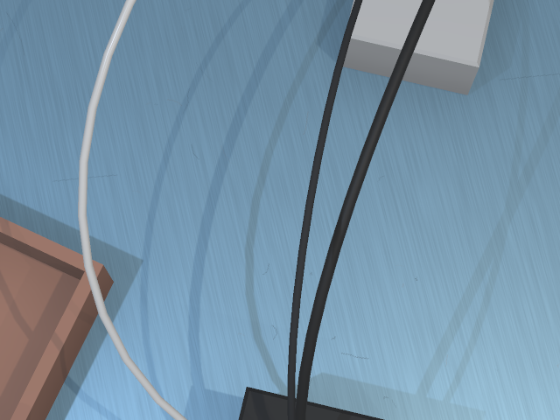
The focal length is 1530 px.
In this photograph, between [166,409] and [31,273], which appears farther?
[31,273]

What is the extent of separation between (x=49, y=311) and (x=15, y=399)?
0.054 metres

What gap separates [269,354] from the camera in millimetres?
886

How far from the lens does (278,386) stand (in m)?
0.882

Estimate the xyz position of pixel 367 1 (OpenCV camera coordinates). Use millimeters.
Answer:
(50, -119, 872)

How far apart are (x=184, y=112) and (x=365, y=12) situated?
0.128m

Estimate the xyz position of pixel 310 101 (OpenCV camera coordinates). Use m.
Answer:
(0.018, -0.065, 0.919)

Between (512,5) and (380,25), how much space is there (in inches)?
4.26

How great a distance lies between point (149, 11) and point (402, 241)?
0.208 meters

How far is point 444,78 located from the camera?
2.945 feet

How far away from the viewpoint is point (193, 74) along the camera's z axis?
0.923m

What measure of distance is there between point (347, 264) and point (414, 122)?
0.313 ft

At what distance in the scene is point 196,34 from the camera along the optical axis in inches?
36.54

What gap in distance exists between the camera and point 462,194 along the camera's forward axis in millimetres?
907

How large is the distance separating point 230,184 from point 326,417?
0.625 feet

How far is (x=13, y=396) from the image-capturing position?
2.879 feet

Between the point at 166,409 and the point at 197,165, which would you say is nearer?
the point at 166,409

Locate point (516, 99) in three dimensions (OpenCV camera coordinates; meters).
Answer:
(0.142, -0.066, 0.920)

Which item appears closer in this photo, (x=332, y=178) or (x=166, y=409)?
(x=166, y=409)

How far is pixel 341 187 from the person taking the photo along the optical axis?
90.8 centimetres

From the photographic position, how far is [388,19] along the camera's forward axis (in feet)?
2.852
